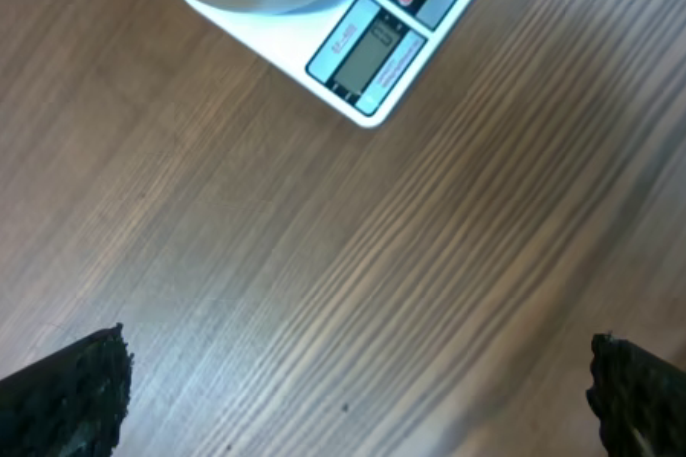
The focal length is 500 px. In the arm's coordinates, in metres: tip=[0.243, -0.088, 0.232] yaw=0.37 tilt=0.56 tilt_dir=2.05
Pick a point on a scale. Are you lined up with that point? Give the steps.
Scale: at (355, 43)
Where the gripper would land: (392, 269)
Gap right in the image ≈ -0.026 m
Gap up in the image ≈ 0.149 m
Image right, in the arm's axes = (cos(yaw), sin(yaw)) = (cos(0.37), sin(0.37)) = (0.932, 0.362)
Image up, in the arm's axes = (-sin(yaw), cos(yaw)) = (-0.362, 0.932)
Move = gap right × image right + gap up × image up = -0.026 × (0.932, 0.362) + 0.149 × (-0.362, 0.932) = (-0.078, 0.129) m
Goal = tip + move = (0.243, -0.088) + (-0.078, 0.129) = (0.165, 0.041) m
Distance to move = √((-0.078)² + 0.129²) = 0.151 m
Lined up (within 0.02 m)? 0.151 ≥ 0.02, so no
